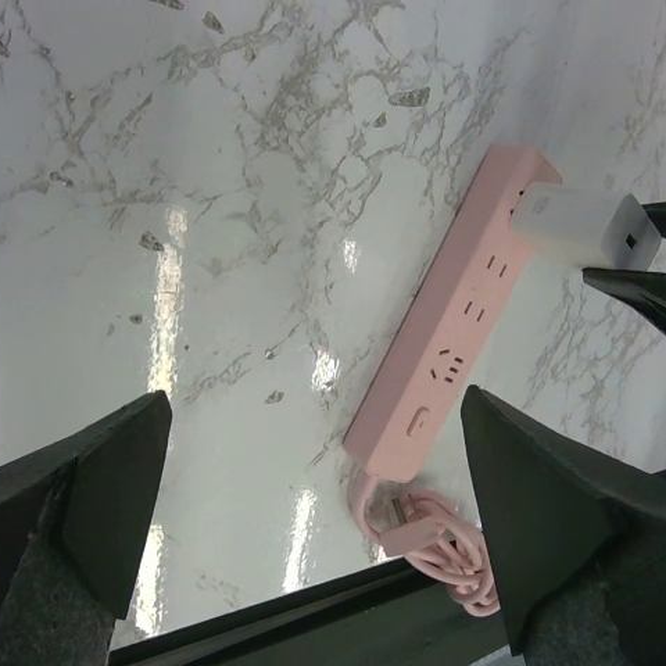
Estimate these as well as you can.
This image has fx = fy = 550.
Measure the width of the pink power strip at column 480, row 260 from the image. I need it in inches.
1.9in
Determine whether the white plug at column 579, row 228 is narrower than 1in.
no
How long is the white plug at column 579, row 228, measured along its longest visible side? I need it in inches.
3.0in
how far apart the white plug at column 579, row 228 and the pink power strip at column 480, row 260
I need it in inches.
2.0in
